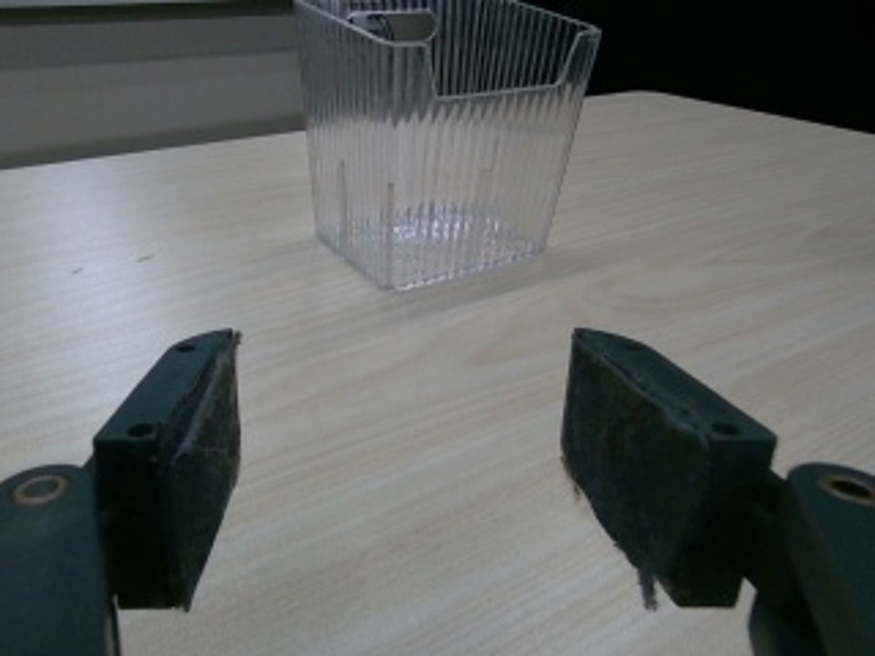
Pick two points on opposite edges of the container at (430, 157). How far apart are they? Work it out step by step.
Actual size ~ 12.2 cm
Edge pixels: (310, 144), (570, 144)
Size in the image = 570 - 310 = 260 px
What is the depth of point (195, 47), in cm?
144.1
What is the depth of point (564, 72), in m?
0.25
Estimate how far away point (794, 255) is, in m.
0.31
